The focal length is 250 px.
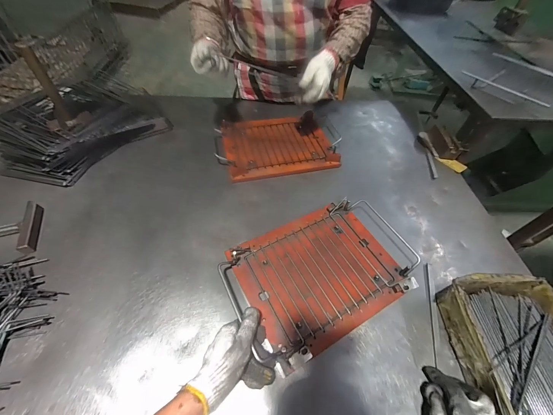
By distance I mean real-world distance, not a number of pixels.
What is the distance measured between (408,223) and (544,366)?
0.317m

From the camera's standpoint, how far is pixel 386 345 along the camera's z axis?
1.448ft

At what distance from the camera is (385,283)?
49.3cm

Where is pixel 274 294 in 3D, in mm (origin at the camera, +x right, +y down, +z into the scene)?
(-4, 163, 469)

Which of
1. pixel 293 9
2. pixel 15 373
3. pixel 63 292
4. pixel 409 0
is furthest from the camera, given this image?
pixel 409 0

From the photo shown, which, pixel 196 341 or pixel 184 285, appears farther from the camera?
pixel 184 285

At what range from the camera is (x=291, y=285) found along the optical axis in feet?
1.576

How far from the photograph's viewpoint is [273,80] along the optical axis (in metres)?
0.809

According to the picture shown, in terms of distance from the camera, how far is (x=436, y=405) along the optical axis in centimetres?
35.9

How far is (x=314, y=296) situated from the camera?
0.469m

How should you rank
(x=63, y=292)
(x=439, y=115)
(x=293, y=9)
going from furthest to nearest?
(x=439, y=115)
(x=293, y=9)
(x=63, y=292)

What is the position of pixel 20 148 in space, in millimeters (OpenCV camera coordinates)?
(-605, -139, 593)

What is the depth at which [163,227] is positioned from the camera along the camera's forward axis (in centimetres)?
53.6

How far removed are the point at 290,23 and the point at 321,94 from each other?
0.222m

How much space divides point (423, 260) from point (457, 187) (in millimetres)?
296

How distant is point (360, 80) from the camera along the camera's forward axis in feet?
7.948

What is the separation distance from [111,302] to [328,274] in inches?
15.88

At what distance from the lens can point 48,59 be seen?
5.475 feet

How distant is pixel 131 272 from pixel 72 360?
0.495 ft

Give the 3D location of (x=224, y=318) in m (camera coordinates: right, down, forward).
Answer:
(-0.094, 0.198, 0.449)

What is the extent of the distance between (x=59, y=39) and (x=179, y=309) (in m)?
2.408

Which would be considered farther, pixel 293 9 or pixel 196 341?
pixel 293 9

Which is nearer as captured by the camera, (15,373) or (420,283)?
(15,373)
